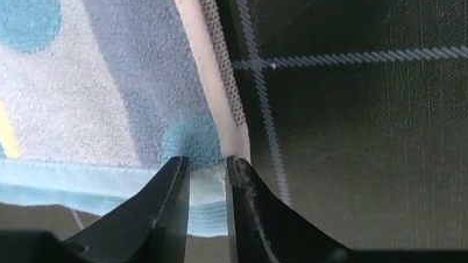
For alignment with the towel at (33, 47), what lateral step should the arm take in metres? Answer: 0.062 to the left
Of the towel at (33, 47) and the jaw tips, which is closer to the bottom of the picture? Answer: the jaw tips
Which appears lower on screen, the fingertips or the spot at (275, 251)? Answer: the spot at (275, 251)
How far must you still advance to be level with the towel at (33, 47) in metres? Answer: 0.040
